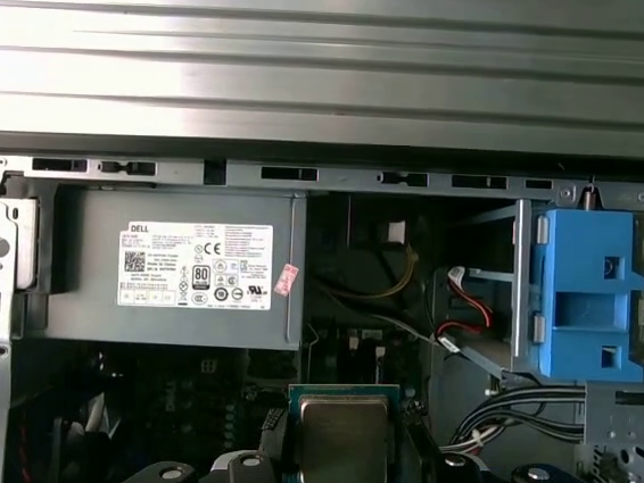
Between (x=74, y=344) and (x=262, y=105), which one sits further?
(x=262, y=105)

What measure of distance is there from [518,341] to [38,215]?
0.788ft

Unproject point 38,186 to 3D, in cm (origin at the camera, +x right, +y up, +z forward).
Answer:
(-13.9, 2.7, 21.7)

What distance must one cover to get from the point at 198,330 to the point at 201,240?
0.148ft

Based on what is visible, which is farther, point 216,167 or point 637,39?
point 637,39

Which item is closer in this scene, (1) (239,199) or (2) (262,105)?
(1) (239,199)

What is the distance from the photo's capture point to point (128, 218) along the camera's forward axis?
0.23 meters

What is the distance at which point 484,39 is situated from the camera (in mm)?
391

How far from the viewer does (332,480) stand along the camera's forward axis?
149mm

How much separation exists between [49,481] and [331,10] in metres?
0.39

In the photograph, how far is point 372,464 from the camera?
14.9 cm

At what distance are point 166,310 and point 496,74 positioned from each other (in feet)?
1.09

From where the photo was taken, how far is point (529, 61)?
39.1 cm

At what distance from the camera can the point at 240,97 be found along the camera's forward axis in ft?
1.27

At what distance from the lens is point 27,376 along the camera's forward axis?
0.749 ft

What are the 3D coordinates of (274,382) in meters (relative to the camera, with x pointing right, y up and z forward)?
(-0.038, -0.113, 0.357)

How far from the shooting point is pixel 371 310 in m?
0.36
